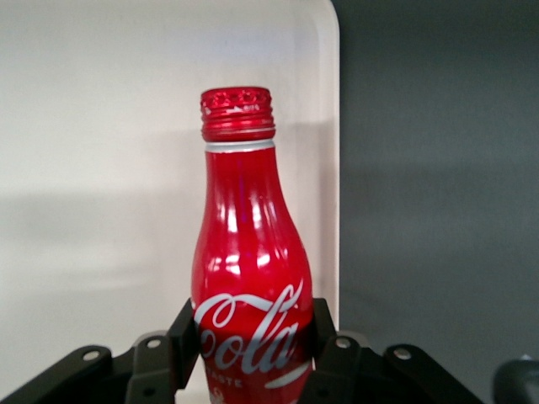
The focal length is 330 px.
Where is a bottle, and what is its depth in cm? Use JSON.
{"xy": [251, 285], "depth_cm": 11.1}
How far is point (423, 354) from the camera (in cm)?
9.7
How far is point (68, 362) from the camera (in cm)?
9.8
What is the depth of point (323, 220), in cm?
21.3
